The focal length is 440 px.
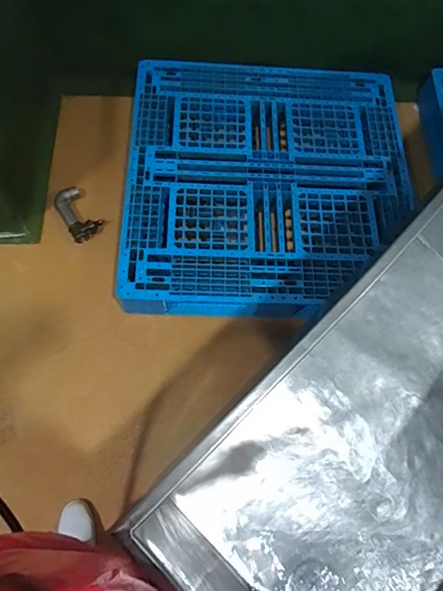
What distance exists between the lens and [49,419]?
151.3 cm

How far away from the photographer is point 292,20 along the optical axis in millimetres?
1960

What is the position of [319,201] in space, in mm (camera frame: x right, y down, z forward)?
(390, -372, 1755)

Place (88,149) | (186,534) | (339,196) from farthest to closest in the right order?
1. (88,149)
2. (339,196)
3. (186,534)

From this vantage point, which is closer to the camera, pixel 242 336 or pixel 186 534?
pixel 186 534

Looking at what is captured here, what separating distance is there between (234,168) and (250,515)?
1263 millimetres

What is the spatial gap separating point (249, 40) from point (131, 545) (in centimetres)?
206.8

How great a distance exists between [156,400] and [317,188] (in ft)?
3.382

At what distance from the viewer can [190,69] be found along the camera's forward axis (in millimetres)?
1968

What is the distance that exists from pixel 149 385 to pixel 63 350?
0.350 metres

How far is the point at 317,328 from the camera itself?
35.58 inches

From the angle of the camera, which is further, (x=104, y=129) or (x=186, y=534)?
(x=104, y=129)

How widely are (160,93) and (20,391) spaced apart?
1.352m

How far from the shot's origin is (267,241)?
168.9 cm

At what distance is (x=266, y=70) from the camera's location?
202.0cm

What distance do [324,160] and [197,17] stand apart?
0.852m

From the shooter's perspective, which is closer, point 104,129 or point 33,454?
point 33,454

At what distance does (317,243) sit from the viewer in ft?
5.527

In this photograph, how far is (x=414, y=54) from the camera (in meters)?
2.067

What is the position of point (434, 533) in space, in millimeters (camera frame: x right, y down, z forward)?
(665, 742, 1385)

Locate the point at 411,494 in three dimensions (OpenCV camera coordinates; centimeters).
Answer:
(59.8, 62.5, 139.5)

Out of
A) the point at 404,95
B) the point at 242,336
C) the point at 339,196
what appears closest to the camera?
the point at 242,336

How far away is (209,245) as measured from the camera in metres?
1.645
